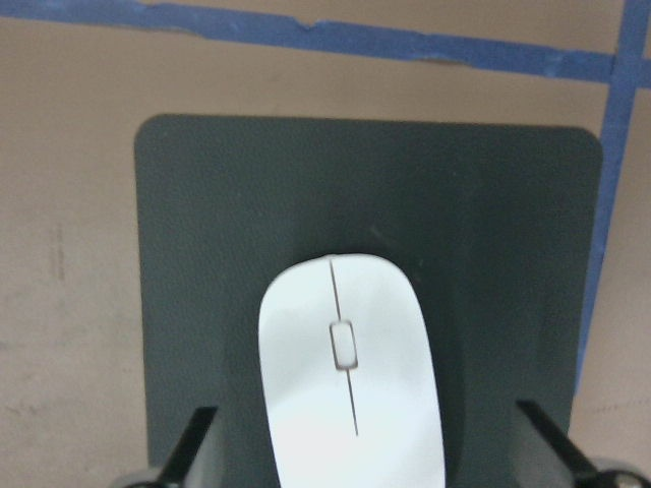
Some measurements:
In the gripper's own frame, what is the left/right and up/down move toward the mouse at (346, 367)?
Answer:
Left 6 millimetres, then up 18 millimetres
